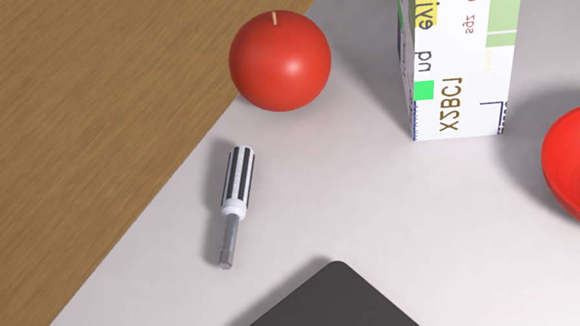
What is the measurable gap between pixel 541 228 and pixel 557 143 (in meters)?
0.063

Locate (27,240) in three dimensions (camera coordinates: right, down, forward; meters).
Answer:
(-0.543, 0.160, 1.755)

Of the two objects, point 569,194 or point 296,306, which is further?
point 569,194

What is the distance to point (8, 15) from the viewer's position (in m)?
2.295

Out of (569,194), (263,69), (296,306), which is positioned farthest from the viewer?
(263,69)

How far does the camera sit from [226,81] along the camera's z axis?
2.030 meters

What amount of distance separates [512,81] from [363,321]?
251 millimetres

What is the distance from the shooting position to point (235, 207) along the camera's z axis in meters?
0.577

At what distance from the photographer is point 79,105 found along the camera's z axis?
2.021m

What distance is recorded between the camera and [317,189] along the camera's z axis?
60.3cm

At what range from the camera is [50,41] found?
220.1cm

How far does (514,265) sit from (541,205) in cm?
5.5

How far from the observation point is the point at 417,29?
21.57 inches

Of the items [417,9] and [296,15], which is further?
[296,15]

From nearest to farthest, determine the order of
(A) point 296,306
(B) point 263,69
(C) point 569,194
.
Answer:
(A) point 296,306
(C) point 569,194
(B) point 263,69

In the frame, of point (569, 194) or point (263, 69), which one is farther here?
point (263, 69)

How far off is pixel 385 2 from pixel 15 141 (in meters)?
1.414

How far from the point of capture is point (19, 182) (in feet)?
6.129

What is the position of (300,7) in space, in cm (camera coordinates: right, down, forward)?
(2.8, -40.3, 219.9)

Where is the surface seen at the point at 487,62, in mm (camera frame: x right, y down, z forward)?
(133, -68, 570)

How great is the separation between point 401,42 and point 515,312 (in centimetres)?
23.3

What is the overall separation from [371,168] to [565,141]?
13.5 centimetres

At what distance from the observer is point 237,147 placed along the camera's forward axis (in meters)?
0.613
